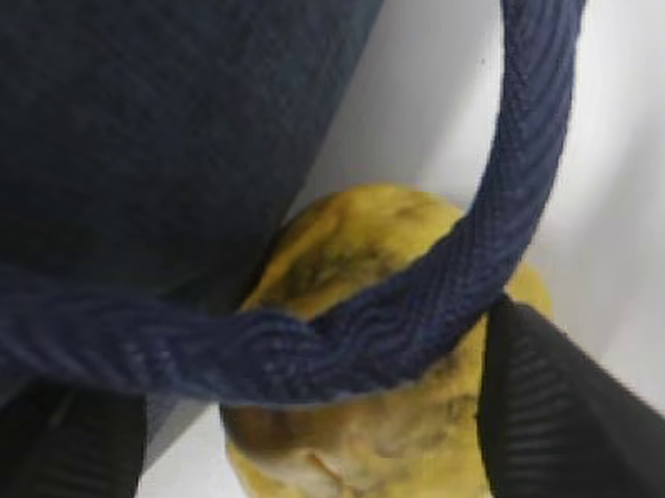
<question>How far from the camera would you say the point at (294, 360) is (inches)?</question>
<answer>I'd say 3.8in.</answer>
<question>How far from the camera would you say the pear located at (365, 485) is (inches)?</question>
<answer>I'd say 5.4in.</answer>
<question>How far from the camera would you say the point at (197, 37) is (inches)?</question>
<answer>I'd say 4.5in.</answer>
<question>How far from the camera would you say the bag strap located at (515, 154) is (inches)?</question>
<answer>I'd say 4.1in.</answer>
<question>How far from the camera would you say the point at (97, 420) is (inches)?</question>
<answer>I'd say 3.9in.</answer>
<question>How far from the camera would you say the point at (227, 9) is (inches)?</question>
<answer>I'd say 4.6in.</answer>
